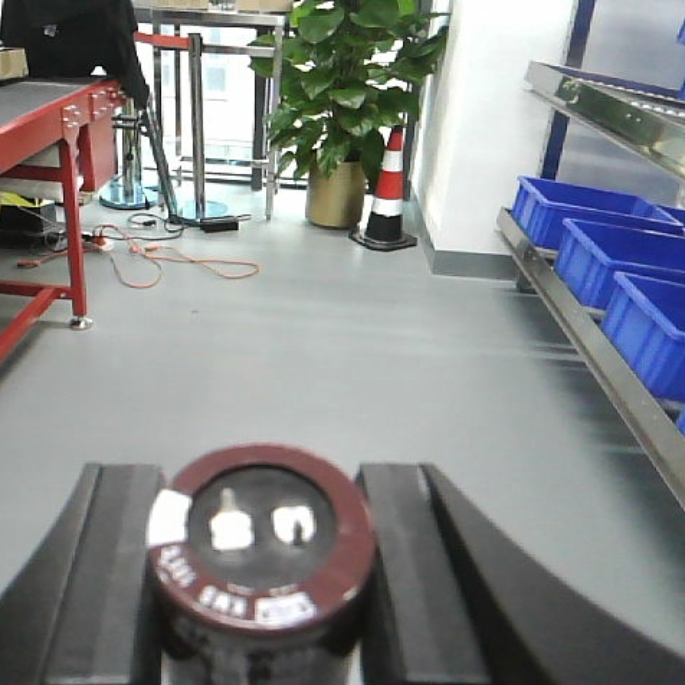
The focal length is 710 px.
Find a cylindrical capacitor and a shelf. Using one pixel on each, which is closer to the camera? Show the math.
Cylindrical capacitor: pixel (259, 540), depth ≈ 9.1 cm
Shelf: pixel (626, 396), depth ≈ 159.5 cm
Comparison: 9.1 < 159.5
Closer: cylindrical capacitor
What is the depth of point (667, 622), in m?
1.434
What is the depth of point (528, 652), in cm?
7.1
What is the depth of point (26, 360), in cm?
220.8
